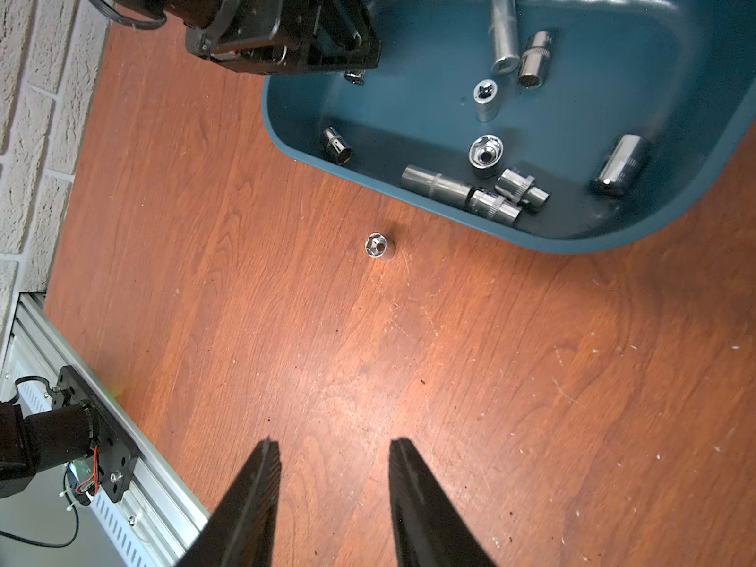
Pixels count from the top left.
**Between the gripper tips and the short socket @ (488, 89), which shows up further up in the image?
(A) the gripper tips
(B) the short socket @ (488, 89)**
B

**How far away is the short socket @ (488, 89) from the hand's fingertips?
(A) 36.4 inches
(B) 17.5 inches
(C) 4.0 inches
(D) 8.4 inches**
D

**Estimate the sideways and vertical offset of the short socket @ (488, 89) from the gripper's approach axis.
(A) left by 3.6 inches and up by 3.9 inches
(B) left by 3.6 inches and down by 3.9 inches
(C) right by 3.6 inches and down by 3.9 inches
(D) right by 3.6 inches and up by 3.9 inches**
D

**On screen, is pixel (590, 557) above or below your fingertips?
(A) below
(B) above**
A

